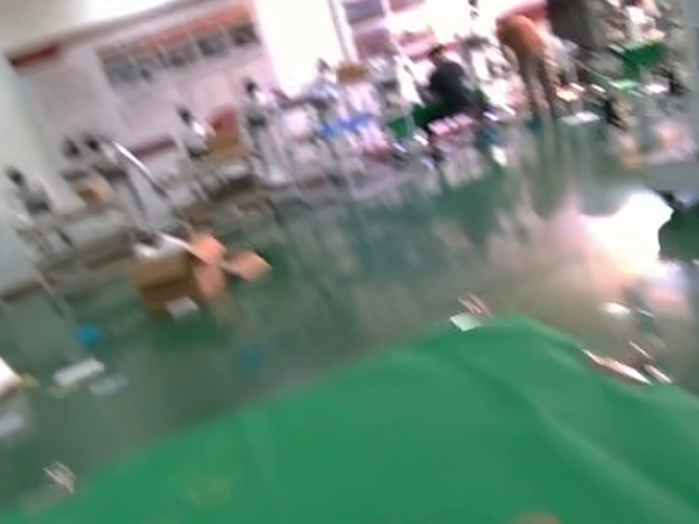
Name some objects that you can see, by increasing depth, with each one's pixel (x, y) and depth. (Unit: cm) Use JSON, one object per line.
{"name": "blue object", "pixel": [250, 359], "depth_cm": 314.1}
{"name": "blue object", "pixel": [331, 129], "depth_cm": 603.6}

